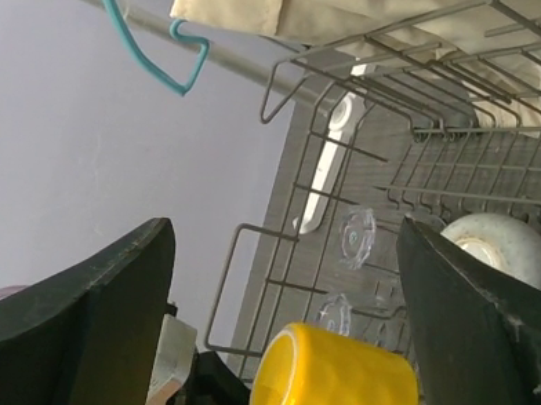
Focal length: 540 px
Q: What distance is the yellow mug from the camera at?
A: Approximately 12.7 inches
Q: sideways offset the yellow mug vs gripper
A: 1.1 inches to the right
